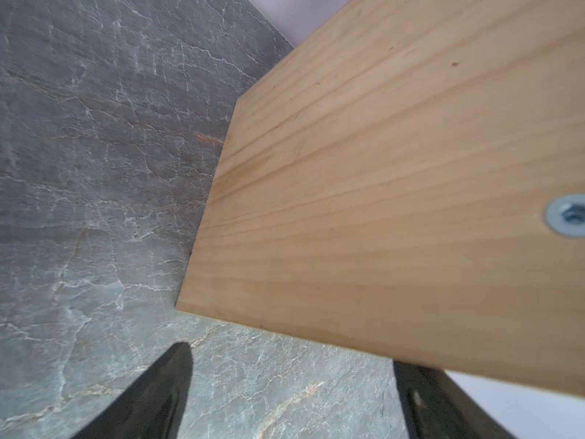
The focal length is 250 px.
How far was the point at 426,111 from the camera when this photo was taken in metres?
0.10

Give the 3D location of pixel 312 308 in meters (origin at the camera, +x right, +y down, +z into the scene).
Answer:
(0.008, 0.033, 0.099)

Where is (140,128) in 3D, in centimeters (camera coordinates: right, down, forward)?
(-11.7, -6.6, 18.7)

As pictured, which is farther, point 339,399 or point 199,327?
point 339,399

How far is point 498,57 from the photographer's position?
0.272 feet

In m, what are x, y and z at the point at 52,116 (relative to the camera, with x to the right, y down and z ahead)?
(-0.150, -0.060, 0.150)

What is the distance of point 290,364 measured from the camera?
26.0 cm

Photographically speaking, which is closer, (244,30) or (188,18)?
(188,18)

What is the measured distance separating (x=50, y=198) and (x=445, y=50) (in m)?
0.22

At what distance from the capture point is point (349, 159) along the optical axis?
11.5 cm

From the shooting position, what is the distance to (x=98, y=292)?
154mm

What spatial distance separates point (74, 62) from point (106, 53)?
0.077ft

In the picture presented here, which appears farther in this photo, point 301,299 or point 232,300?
point 232,300

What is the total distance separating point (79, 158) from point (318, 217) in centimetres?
16.0

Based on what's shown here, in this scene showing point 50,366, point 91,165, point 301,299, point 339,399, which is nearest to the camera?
point 301,299

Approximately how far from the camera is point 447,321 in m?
0.07

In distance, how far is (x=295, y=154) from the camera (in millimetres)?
149

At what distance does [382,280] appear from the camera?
0.08 metres

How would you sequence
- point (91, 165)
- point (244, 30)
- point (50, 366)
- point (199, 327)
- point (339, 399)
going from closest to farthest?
point (50, 366) → point (91, 165) → point (199, 327) → point (244, 30) → point (339, 399)

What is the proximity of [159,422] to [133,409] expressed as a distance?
0.065 feet

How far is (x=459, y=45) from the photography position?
0.313ft

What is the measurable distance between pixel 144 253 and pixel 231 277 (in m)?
0.08
